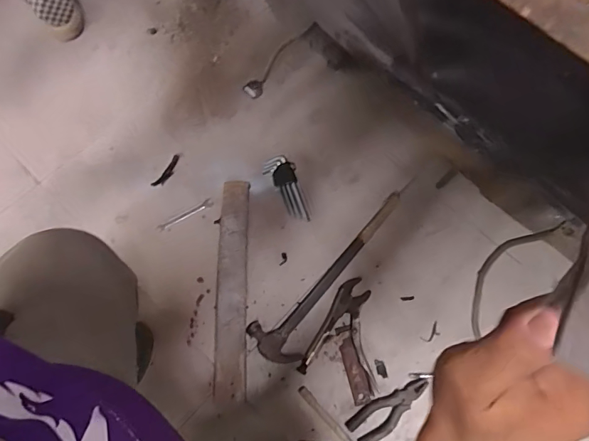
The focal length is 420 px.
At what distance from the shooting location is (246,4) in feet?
3.64

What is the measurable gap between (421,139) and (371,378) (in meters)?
0.52

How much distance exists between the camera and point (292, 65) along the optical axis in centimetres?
102.6

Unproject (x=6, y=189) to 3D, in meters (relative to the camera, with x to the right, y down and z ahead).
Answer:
(-0.621, -0.067, 0.915)

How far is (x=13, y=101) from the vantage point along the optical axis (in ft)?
3.23

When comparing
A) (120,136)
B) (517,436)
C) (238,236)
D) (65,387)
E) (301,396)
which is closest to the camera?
(517,436)

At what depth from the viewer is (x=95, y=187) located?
0.94 m

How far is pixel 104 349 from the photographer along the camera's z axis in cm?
51.1

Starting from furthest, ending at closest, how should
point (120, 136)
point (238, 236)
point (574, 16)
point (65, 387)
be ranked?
point (120, 136) > point (238, 236) > point (65, 387) > point (574, 16)

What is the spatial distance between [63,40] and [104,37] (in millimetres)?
98

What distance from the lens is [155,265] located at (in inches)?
34.82

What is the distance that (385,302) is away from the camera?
0.87m

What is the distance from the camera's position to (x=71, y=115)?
3.229 feet

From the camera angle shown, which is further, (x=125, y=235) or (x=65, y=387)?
(x=125, y=235)

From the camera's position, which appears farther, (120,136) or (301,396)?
(120,136)

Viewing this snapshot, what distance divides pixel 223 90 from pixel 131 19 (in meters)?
0.30

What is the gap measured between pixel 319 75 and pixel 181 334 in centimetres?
67.0

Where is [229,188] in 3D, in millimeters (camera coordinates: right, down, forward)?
(-141, -70, 918)

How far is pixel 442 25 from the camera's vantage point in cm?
27.5

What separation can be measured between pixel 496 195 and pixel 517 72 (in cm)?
30.8

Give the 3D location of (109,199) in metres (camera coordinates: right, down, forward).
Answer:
(-0.402, -0.046, 0.925)

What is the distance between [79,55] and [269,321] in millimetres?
786

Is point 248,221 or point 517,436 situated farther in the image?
point 248,221
